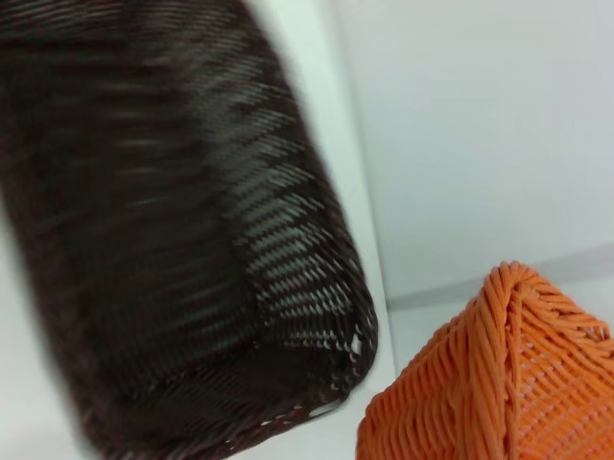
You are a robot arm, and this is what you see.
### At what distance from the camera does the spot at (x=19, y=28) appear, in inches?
~13in.

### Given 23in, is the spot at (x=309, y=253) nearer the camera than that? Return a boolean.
True

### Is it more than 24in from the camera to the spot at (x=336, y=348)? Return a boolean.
False

